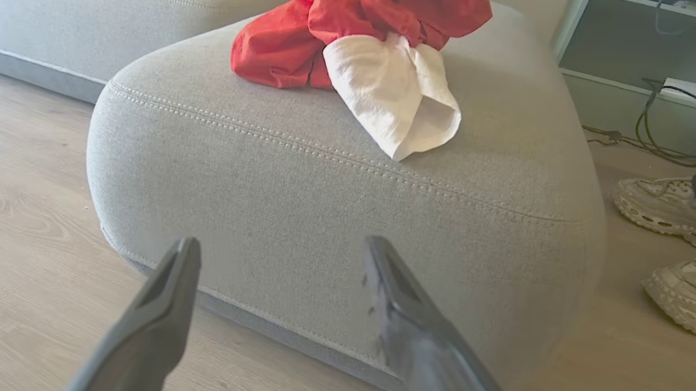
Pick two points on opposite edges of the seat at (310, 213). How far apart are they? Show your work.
True span ≈ 56.7 cm
Edges: (103, 231), (600, 190)
Span in pixels = √((600 − 103)² + (231 − 190)²) = 499 px
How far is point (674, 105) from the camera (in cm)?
126.4
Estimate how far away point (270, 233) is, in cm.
42.3
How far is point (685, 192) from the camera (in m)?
0.90
